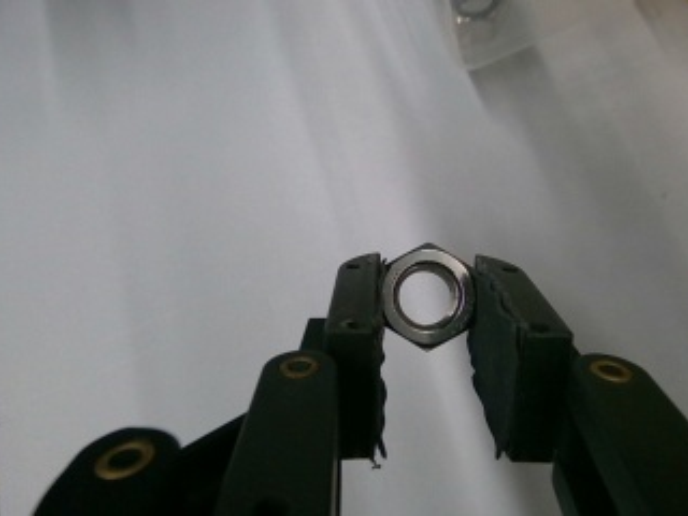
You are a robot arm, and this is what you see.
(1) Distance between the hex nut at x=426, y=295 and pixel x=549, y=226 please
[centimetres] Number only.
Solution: 4.9
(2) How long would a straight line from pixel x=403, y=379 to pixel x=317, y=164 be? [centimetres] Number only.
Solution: 8.7
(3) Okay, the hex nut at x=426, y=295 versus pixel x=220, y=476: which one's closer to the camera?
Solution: pixel x=220, y=476
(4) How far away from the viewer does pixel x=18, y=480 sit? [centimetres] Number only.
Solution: 18.0
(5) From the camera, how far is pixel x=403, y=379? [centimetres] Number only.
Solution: 15.6
